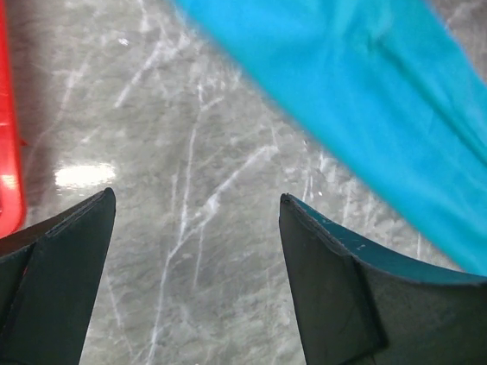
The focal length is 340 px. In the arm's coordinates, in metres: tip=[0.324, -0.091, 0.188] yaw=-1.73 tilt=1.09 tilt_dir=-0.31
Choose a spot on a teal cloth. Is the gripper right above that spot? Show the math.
Teal cloth: pixel (350, 50)
Going straight down, the gripper lands at: (151, 212)
Error right in the image ≈ 0.220 m
Error up in the image ≈ 0.191 m
Image right, in the arm's axes = (cos(yaw), sin(yaw)) = (cos(-1.73), sin(-1.73)) = (-0.159, -0.987)
Image up, in the arm's axes = (-sin(yaw), cos(yaw)) = (0.987, -0.159)
Move = error right × image right + error up × image up = 0.220 × (-0.159, -0.987) + 0.191 × (0.987, -0.159) = (0.154, -0.248) m
Target = tip + move = (0.324, -0.091) + (0.154, -0.248) = (0.478, -0.339) m
Distance to move = √(0.154² + (-0.248)²) = 0.292 m
Lined up (within 0.02 m)? 0.292 ≥ 0.02, so no
